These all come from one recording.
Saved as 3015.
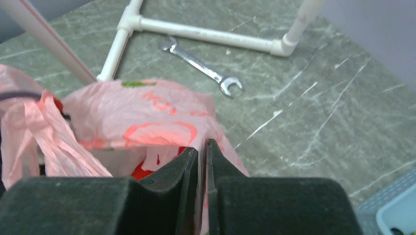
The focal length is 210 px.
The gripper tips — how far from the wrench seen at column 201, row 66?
34.4 cm
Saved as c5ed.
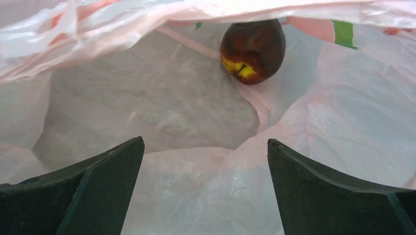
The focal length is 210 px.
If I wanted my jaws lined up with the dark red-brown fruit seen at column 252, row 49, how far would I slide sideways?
4.7 cm right
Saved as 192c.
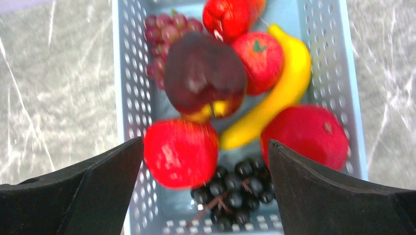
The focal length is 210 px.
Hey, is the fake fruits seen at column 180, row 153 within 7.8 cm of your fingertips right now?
yes
